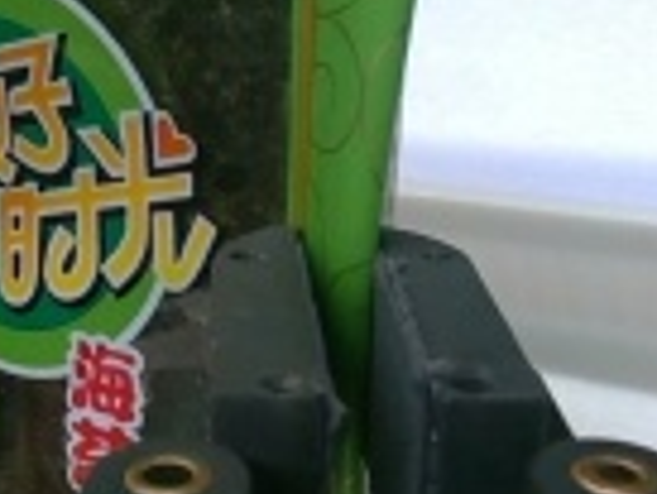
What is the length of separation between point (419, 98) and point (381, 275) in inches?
8.58

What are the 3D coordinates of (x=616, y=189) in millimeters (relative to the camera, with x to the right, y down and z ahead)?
(71, -14, 266)

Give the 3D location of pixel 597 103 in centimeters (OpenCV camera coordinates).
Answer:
(7.2, -3.9, 28.8)

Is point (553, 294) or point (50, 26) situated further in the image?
point (553, 294)

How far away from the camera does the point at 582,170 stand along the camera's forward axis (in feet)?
0.896

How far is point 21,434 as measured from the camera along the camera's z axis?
0.138m

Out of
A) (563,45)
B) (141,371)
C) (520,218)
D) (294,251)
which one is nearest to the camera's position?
(294,251)

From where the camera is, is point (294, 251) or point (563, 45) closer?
point (294, 251)

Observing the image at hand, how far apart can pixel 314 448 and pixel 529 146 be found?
0.221 metres

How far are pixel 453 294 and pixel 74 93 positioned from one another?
5.1cm

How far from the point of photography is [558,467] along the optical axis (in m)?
0.072

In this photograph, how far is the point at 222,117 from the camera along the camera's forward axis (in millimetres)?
109

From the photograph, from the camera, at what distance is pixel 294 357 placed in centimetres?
7.9

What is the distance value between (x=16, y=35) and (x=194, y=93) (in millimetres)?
24

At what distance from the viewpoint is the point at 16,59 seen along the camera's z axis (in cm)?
11.9

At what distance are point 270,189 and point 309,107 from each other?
0.011m

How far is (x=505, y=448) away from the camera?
0.076 meters

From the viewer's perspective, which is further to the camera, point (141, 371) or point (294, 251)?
point (141, 371)

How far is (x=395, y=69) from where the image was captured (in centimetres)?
9.8

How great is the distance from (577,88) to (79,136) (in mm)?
204

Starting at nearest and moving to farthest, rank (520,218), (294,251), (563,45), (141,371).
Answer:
(294,251) < (141,371) < (520,218) < (563,45)

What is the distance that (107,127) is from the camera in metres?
0.116

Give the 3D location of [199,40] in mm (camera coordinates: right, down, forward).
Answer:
(-14, -21, 107)
